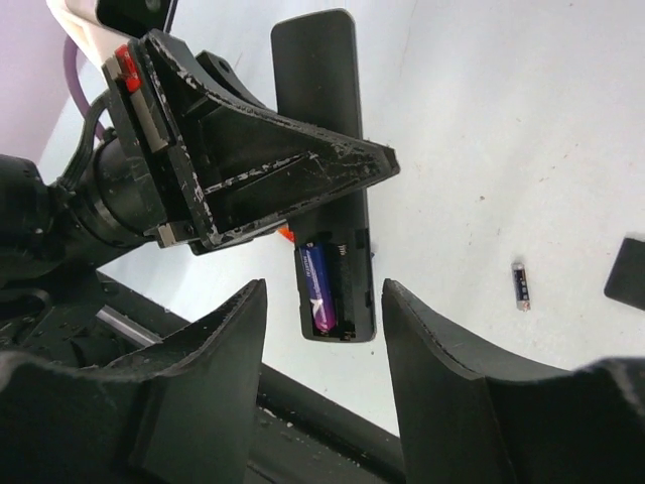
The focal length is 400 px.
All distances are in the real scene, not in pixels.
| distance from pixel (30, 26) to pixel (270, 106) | 38 centimetres |
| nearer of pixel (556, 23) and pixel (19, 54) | Pixel (556, 23) |
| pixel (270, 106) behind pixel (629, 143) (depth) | 10 centimetres |
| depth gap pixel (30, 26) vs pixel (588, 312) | 19 centimetres |
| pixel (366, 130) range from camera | 42 centimetres |
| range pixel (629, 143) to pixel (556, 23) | 14 centimetres |
